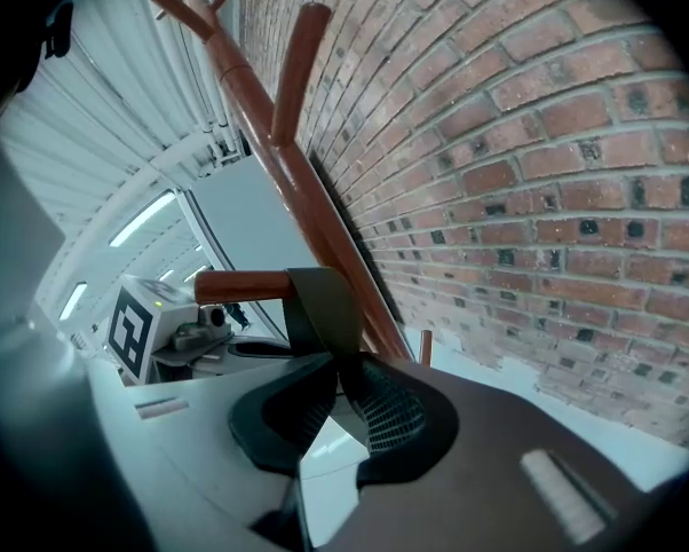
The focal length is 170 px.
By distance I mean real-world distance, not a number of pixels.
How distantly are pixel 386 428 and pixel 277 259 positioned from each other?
0.653 meters

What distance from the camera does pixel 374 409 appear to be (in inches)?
3.17

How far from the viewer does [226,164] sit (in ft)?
6.060

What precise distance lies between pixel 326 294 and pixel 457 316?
2.008 ft

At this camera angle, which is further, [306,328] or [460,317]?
[460,317]

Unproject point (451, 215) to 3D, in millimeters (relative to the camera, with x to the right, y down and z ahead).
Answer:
(253, -143, 355)

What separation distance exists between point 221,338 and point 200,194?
0.666 m

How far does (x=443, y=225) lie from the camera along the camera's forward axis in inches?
15.39

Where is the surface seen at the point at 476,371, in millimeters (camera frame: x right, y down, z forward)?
(572, 421, 581)

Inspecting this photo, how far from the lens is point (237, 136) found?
145.4cm

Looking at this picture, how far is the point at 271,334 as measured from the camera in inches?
26.73

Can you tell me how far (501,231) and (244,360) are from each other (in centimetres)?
44.6

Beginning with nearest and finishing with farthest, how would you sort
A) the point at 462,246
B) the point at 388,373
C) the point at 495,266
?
the point at 388,373 < the point at 495,266 < the point at 462,246

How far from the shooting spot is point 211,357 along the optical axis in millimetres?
104

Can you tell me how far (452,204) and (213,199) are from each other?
77.2cm

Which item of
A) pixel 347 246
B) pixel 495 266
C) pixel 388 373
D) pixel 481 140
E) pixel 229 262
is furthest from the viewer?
pixel 229 262

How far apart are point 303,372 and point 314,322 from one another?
0.031 m

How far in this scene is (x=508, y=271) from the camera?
293mm

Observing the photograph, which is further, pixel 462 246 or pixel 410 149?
pixel 462 246

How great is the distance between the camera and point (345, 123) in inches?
17.17

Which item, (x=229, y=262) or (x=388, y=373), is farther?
(x=229, y=262)

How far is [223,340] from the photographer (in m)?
0.143

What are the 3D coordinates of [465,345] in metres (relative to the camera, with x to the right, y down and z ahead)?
(0.479, 0.279, 0.574)
